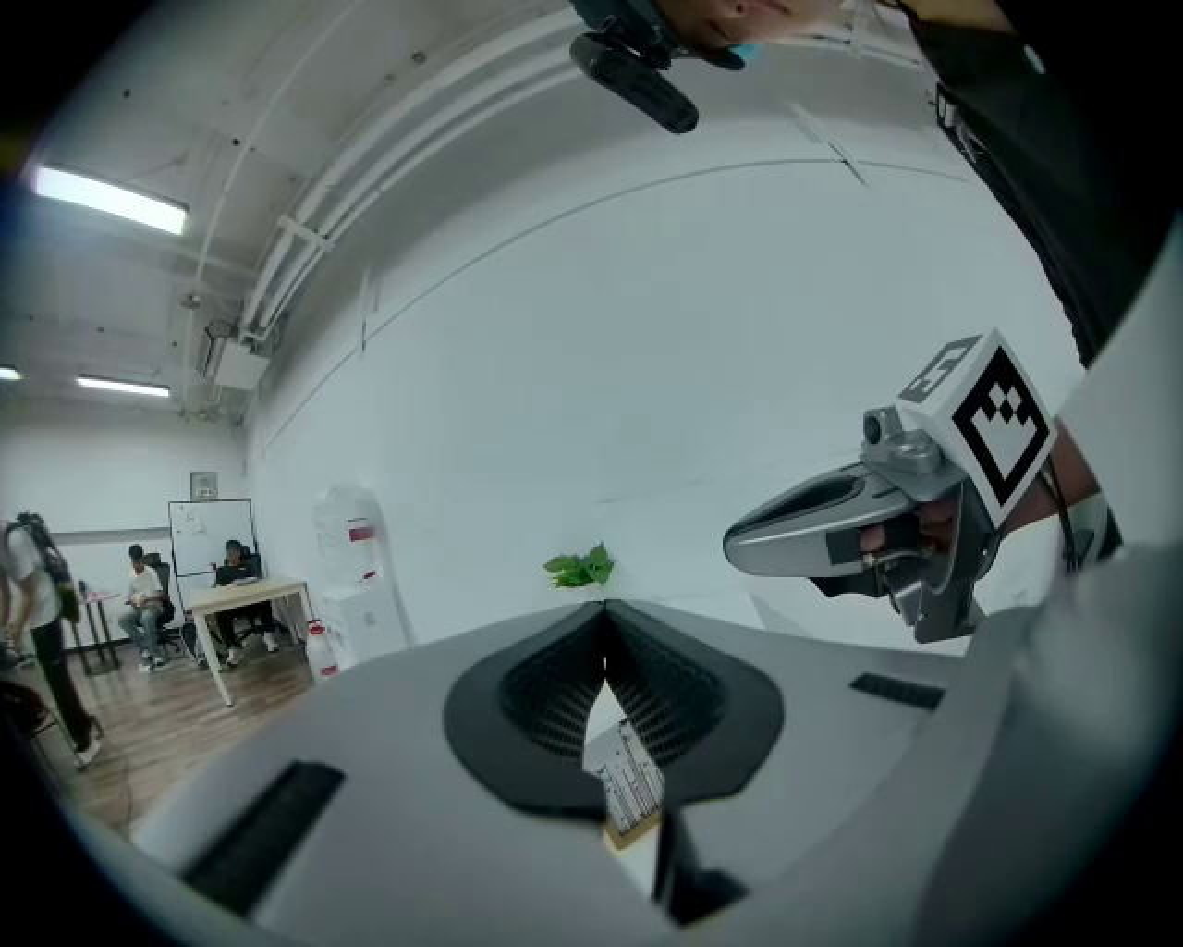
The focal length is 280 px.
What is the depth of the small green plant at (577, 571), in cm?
73.9
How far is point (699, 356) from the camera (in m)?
0.691
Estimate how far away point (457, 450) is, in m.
0.925
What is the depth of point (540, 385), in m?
0.827
